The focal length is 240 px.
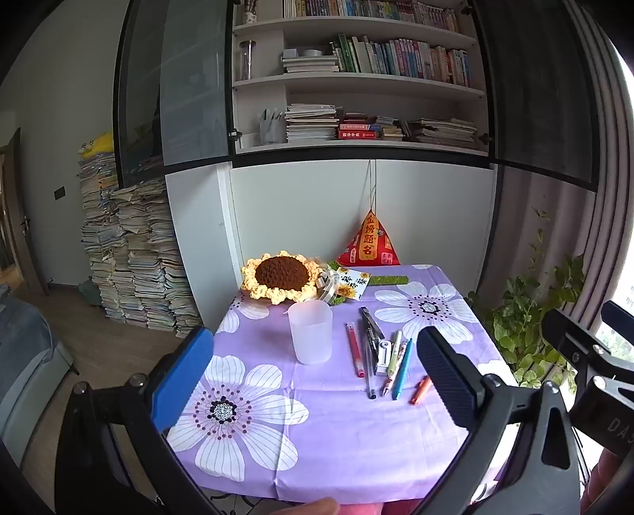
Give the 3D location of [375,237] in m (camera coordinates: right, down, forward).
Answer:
(0.186, -0.069, 0.771)

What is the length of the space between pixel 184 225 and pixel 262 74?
0.66m

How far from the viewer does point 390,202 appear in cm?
84.2

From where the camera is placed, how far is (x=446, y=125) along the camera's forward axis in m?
0.80

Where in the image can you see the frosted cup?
[310,332]

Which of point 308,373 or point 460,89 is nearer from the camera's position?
point 308,373

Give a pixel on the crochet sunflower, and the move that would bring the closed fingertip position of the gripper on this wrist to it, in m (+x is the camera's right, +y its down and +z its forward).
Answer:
[282,276], offset (-0.084, 0.006, 0.434)

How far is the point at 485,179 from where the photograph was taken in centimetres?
77.8

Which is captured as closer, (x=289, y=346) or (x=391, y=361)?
(x=391, y=361)

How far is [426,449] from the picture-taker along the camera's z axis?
0.23m

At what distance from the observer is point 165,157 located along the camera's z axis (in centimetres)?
72.8

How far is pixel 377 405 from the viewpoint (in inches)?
12.46

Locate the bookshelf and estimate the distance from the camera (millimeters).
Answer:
(356,83), 763 millimeters

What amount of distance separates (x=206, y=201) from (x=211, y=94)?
400 mm

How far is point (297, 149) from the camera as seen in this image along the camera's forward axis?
2.592 ft

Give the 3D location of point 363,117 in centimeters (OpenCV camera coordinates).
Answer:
(19.0, -58.7, 88.1)

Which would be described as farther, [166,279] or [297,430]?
[166,279]

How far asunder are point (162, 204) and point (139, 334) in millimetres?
852

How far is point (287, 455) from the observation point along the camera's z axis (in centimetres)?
24.6

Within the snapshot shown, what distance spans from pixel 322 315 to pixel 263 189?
1.900 feet

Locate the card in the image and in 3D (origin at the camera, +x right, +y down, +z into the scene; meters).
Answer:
(354, 286), at (0.088, 0.067, 0.586)
